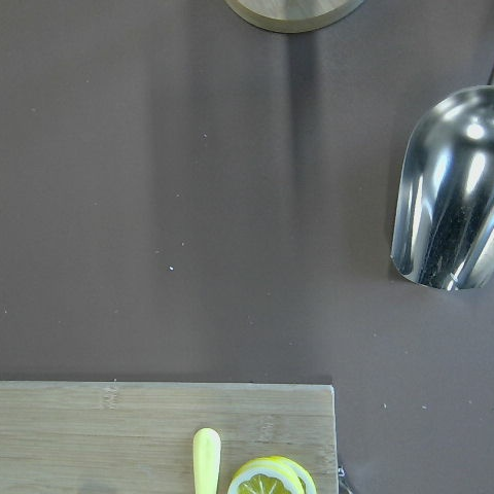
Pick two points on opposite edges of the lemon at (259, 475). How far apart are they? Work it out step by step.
True size ≈ 4.8 cm
Endpoints: (235, 475), (297, 475)
Apparent size = 297 − 235 = 62 px
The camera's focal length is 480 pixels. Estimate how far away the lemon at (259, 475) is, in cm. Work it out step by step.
Depth = focal length × true size / apparent size = 480 × 4.8 / 62 = 37.2 cm
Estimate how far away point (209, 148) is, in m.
0.411
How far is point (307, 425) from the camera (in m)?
0.371
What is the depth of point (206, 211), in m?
0.409
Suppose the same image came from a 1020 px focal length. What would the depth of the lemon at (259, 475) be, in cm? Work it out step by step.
Depth = focal length × true size / apparent size = 1020 × 4.8 / 62 = 79.0 cm
